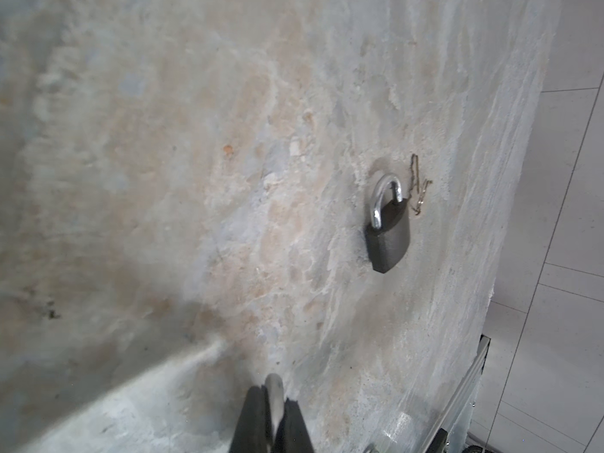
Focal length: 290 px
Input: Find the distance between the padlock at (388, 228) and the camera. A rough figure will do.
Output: 15 centimetres.
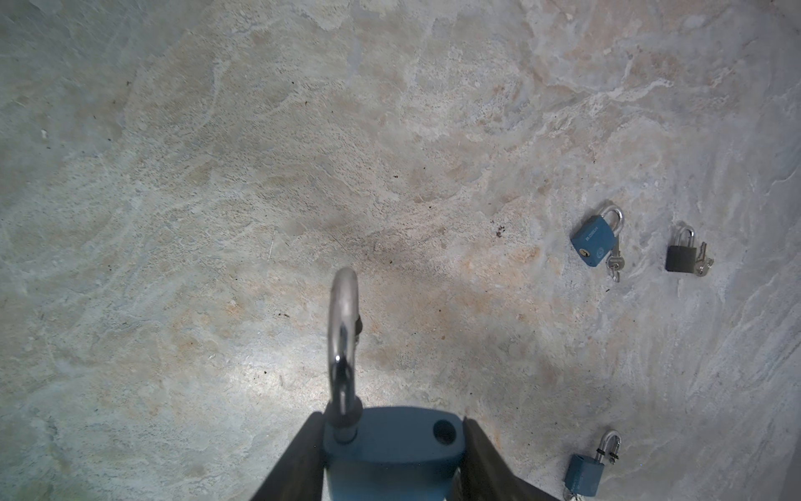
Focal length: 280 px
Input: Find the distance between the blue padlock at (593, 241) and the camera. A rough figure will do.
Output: 28 centimetres.
